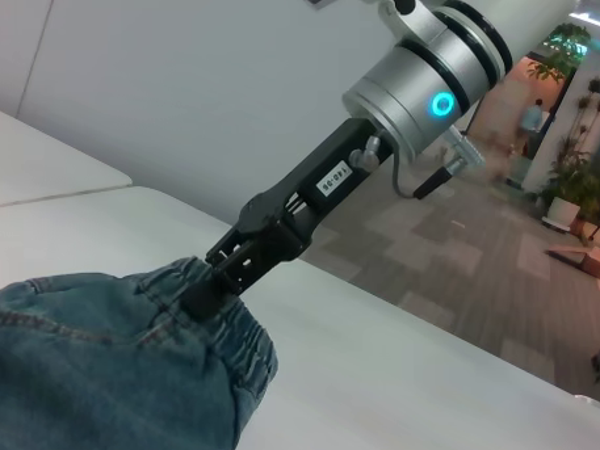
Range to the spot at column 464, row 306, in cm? 317
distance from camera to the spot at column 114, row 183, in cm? 80
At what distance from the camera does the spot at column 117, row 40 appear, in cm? 85
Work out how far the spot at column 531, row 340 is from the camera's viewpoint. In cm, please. 310
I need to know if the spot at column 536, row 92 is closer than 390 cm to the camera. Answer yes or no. No.
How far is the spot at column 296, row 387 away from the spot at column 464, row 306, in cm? 273
